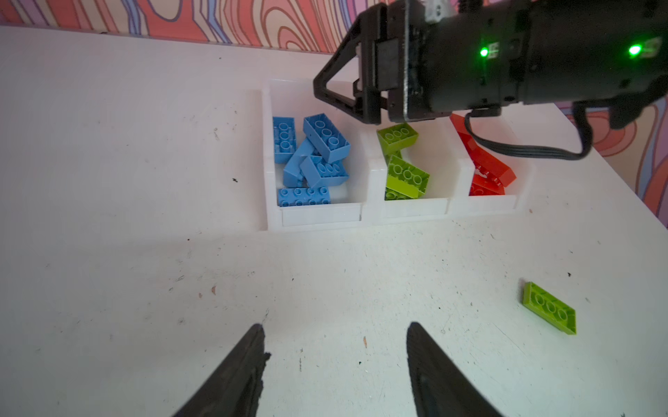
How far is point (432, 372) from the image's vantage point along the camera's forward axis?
7.0cm

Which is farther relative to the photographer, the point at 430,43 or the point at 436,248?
the point at 436,248

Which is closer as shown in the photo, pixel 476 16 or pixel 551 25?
pixel 551 25

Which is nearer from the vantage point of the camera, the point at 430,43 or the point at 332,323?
the point at 430,43

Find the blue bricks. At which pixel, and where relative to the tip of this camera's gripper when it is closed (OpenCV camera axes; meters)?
(310,159), offset (-0.030, -0.102, 0.190)

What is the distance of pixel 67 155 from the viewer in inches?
10.66

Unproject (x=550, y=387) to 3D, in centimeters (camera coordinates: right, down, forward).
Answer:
(24.3, 19.5, 26.5)

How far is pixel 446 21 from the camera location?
155 mm

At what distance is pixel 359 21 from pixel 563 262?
1.428ft

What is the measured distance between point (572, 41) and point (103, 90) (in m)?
0.49

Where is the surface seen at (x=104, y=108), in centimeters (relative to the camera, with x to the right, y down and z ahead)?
(-30.9, -11.9, 31.1)

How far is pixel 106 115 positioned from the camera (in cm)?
30.7

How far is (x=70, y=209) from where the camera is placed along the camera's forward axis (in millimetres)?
245

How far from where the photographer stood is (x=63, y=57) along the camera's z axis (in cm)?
33.5

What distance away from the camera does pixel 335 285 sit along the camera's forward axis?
0.878 ft

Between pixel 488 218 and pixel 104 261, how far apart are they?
487 mm

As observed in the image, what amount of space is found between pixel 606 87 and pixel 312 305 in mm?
263

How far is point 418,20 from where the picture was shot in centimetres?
14.8
